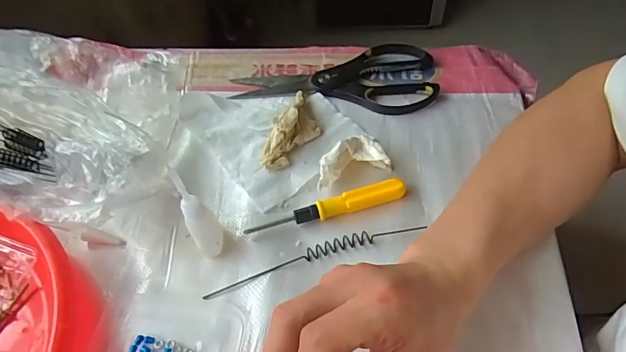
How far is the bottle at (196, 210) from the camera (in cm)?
32.9
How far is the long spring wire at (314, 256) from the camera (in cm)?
34.9
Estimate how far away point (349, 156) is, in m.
0.367
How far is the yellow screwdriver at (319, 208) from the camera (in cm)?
36.7
